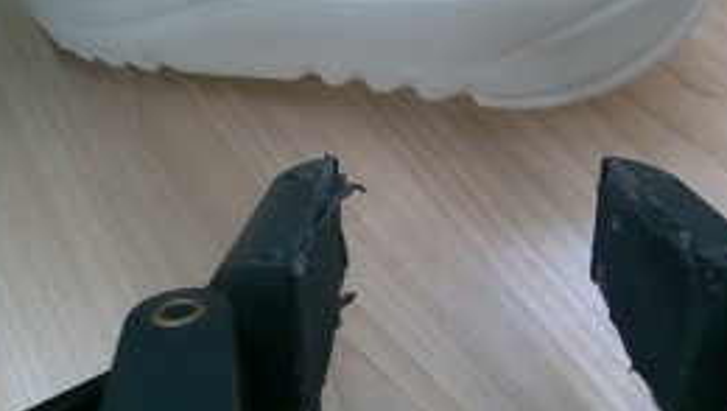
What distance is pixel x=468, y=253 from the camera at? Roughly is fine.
17 centimeters
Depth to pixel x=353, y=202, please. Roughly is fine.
18 centimeters
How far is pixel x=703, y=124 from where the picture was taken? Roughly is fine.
16 centimeters
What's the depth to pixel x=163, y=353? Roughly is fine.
6 centimeters
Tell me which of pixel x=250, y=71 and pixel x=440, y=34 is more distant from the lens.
Pixel x=250, y=71
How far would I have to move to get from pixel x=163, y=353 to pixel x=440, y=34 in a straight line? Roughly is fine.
10 centimeters
